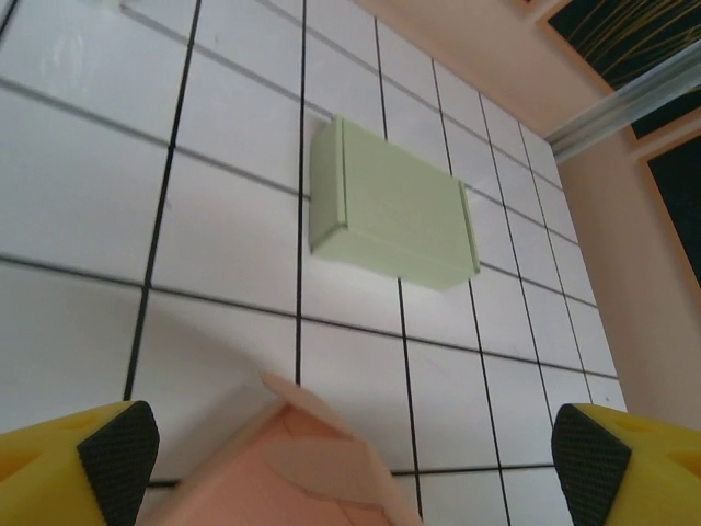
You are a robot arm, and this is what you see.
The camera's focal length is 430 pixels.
you're the gripper. is the paper box seen at (296, 468) less than 20 inches from your fingertips? (Y/N) Answer: Y
How far past the fingertips, in the pointing direction, is the pale green box seen at (388, 214)? Tell me briefly. Answer: Estimated 9.7 inches.
On which side, left or right, of the fingers is the pale green box seen at (388, 214)? Tell me briefly. Answer: Right, that's it.
